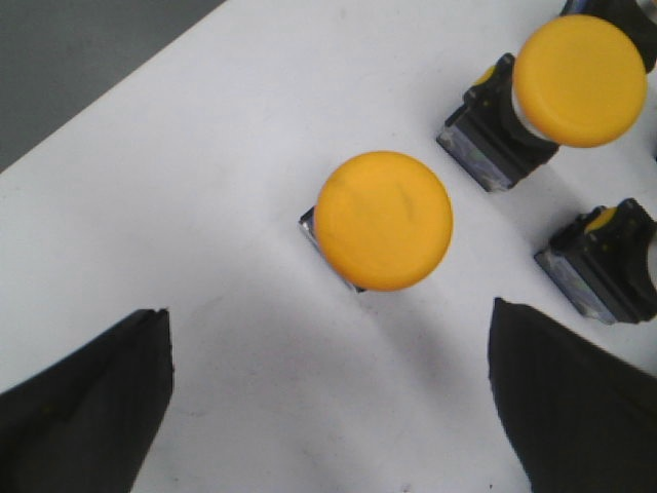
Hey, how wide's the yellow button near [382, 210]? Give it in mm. 37mm
